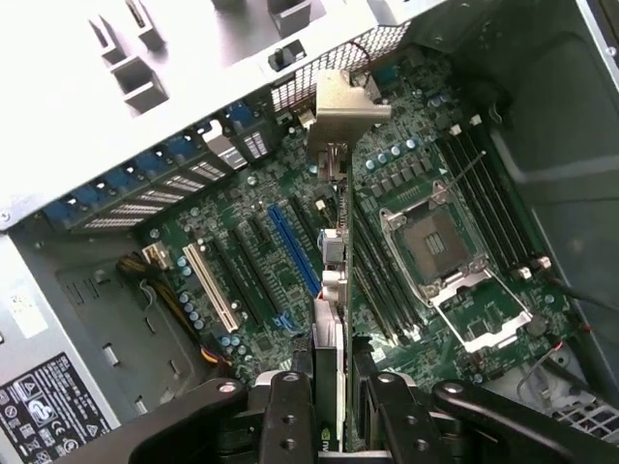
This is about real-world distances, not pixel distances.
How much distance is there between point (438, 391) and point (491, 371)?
0.304 m

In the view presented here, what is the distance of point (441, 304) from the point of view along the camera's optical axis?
343 millimetres

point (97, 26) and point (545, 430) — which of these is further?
point (97, 26)

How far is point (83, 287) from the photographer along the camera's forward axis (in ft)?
0.780

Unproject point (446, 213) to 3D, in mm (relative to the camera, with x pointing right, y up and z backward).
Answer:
(127, 22, -349)

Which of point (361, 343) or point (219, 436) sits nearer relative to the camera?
point (219, 436)

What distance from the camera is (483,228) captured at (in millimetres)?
351

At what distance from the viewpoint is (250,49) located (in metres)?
0.354

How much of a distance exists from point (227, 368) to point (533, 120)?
0.309m

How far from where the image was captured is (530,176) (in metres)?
0.331

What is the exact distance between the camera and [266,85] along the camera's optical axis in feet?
0.646

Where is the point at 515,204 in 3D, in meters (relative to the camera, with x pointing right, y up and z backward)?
(0.192, 0.030, -0.352)

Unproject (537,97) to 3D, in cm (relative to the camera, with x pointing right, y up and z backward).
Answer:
(16.7, 10.2, -27.5)

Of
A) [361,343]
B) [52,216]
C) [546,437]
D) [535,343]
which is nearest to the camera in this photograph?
[546,437]

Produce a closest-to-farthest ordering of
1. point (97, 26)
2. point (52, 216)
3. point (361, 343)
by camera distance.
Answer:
point (361, 343) < point (52, 216) < point (97, 26)

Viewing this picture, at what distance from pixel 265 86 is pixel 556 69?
19.1cm

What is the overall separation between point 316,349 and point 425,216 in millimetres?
242

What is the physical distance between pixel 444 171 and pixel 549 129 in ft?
0.296

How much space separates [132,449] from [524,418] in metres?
0.086

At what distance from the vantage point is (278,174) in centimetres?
34.5

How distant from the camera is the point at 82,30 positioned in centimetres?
34.9

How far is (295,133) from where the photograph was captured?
34.1 centimetres
